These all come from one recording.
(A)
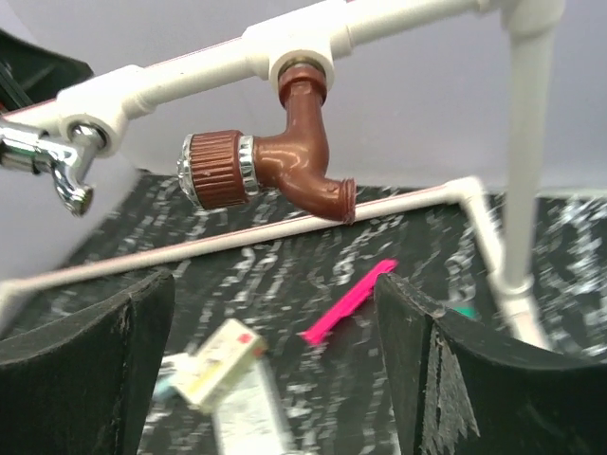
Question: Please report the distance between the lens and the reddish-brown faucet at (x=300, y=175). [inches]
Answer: Roughly 7.2in

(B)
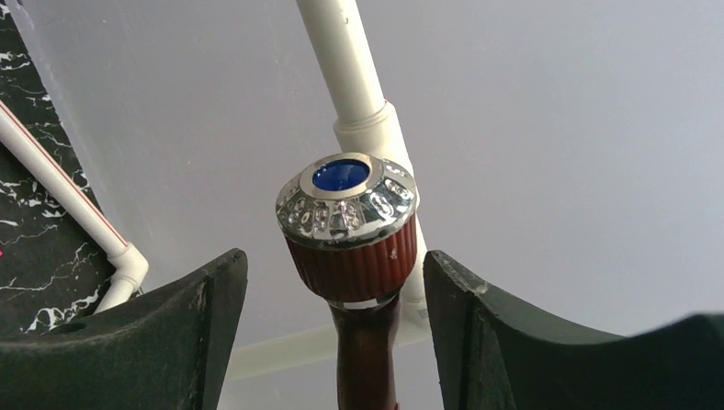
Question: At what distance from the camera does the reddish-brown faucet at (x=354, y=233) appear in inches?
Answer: Roughly 3.7in

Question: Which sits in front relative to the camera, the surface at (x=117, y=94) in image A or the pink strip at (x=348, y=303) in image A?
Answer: The surface at (x=117, y=94) in image A

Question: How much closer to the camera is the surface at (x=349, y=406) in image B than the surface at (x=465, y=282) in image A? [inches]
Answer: 16.2in

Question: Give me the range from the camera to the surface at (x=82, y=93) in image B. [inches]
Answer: Roughly 19.5in

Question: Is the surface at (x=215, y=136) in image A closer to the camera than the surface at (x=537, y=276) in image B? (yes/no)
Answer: Yes

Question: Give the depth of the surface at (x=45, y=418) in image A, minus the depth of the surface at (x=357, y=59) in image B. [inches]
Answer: -4.2in

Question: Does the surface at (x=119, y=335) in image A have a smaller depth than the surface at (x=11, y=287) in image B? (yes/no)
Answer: Yes

